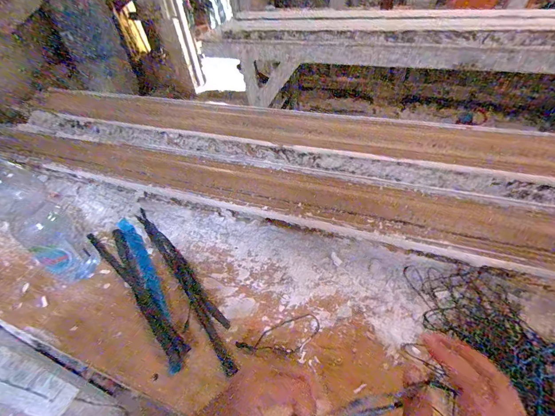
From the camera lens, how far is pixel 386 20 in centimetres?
120.4

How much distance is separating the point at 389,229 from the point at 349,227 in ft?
0.185

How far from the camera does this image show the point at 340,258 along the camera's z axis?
1.491 ft

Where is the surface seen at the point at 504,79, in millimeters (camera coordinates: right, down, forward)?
(870, -492, 1159)

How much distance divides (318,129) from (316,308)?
398mm

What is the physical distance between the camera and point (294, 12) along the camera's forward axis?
63.88 inches

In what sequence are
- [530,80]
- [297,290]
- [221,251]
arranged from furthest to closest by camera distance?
[530,80] → [221,251] → [297,290]

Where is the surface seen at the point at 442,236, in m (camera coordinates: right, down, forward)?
(0.229, 0.039, 0.419)

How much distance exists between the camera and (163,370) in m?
0.375

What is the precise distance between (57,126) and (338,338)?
2.953ft

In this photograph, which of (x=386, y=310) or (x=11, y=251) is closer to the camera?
(x=386, y=310)

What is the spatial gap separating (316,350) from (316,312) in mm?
49

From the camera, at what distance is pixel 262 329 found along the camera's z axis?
39.5 centimetres

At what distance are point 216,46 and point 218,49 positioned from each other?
0.049 ft

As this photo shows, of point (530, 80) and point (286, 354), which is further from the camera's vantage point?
point (530, 80)

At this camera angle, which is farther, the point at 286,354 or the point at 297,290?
the point at 297,290

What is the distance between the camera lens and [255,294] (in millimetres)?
435

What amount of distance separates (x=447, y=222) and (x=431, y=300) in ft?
0.374

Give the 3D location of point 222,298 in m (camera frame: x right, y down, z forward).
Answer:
(-0.079, 0.130, 0.435)

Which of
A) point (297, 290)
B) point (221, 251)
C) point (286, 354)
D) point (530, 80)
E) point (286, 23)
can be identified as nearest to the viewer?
point (286, 354)

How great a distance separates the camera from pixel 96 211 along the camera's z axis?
61.2cm

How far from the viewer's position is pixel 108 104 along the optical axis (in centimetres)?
97.3

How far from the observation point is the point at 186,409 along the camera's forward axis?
13.64 inches
